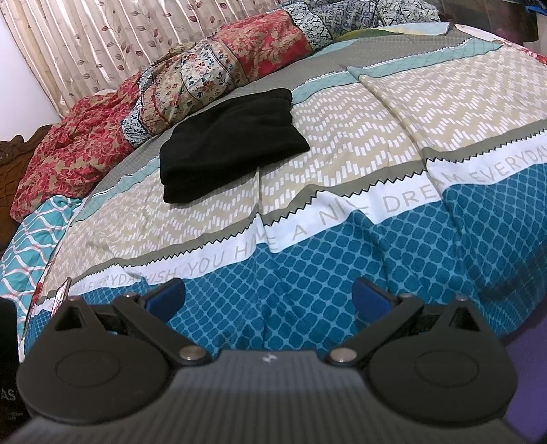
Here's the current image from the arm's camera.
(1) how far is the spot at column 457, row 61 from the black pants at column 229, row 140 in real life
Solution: About 44.6 centimeters, straight-line.
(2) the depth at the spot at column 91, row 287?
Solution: Depth: 31.9 centimeters.
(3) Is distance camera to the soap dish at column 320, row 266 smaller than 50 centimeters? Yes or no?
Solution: No soap dish in view, so I can't say.
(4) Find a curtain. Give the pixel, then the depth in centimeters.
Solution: column 102, row 34, 88.3 centimeters
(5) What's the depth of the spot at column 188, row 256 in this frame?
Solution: Roughly 28.1 centimeters from the viewpoint.
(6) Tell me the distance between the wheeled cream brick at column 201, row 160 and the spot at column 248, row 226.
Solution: I don't see a wheeled cream brick.
